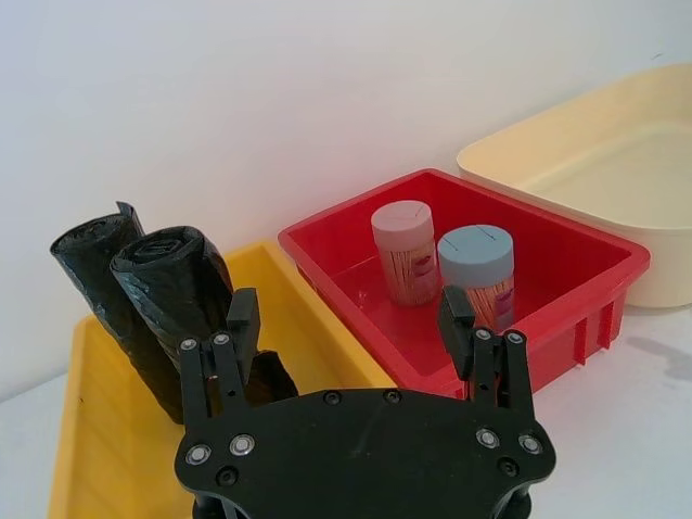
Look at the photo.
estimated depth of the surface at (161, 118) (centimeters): 36.5
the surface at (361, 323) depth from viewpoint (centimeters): 28.9
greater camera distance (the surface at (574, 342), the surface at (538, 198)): surface at (538, 198)
